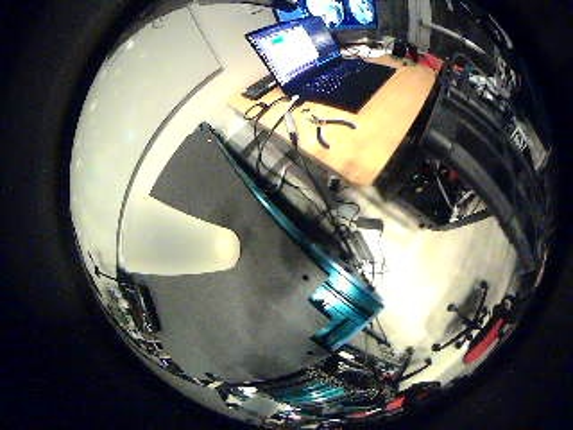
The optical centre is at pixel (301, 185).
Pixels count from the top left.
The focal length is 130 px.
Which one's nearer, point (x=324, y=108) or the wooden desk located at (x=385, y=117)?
The wooden desk located at (x=385, y=117).
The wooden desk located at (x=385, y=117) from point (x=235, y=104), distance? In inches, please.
Roughly 22.4 in.
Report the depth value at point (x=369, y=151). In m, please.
0.238 m, roughly.
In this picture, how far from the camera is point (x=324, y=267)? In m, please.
It's roughly 0.173 m from the lens.
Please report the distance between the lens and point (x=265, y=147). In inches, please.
38.8 in, roughly.
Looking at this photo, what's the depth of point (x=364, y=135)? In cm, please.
Its depth is about 25.7 cm.
